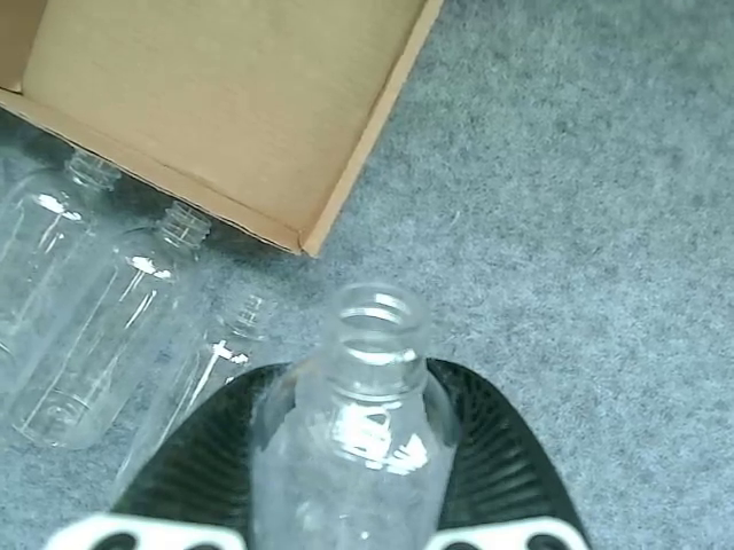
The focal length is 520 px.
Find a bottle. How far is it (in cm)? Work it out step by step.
Location: (100, 352)
Edges: (77, 301), (157, 355)
Span in the image = √((157 − 77)² + (355 − 301)²) = 97 px
True span ≈ 4.4 cm
Distance = focal length × true span ÷ span in the image = 520 × 4.4 ÷ 97 = 23.6 cm
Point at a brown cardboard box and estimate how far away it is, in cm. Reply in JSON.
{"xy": [246, 105], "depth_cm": 22.9}
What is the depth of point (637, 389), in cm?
25.8
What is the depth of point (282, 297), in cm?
24.4
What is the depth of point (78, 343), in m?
0.243
